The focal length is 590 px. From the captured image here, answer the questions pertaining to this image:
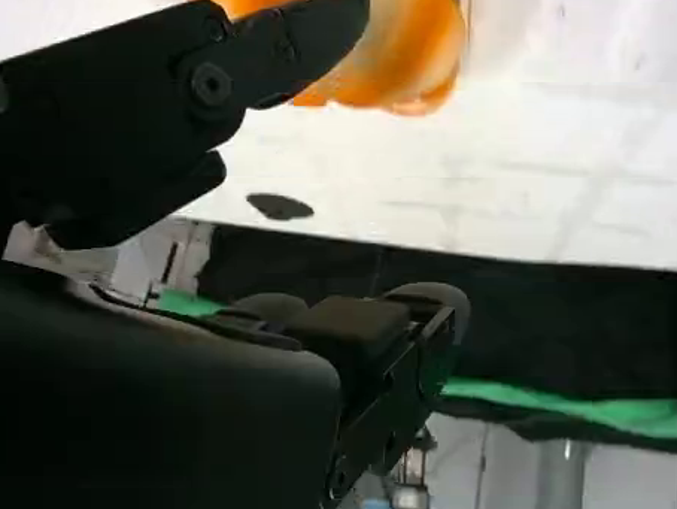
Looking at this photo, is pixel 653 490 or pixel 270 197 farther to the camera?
pixel 653 490

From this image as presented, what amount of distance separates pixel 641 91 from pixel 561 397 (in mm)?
651

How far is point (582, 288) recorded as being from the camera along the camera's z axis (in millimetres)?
787

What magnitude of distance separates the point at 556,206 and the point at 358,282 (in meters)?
0.440

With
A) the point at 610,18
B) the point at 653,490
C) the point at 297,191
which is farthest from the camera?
the point at 653,490

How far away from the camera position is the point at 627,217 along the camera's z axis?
1.259 ft

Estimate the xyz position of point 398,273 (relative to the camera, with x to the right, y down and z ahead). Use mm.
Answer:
(83, 26, 805)

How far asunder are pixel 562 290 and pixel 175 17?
78.7cm

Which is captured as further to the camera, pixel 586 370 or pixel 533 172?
pixel 586 370

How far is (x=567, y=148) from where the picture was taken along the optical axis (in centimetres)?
30.4

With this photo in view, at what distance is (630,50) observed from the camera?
0.214 m

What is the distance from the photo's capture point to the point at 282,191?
464 millimetres

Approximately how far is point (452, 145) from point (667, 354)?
60.8cm

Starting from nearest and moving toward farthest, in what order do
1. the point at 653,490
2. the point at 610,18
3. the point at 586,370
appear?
the point at 610,18 < the point at 586,370 < the point at 653,490

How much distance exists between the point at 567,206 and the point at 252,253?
53.4 cm

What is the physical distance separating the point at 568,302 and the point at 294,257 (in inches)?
15.03

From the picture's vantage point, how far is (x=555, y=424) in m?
1.070

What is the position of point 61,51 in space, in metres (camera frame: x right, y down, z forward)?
(-0.033, -0.024, 0.070)

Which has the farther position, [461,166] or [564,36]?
[461,166]

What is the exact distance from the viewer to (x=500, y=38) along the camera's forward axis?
0.221 m

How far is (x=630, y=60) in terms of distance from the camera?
220 mm

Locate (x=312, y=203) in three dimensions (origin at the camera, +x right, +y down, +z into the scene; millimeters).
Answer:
(-21, -42, 482)

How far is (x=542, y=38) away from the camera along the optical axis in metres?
0.217
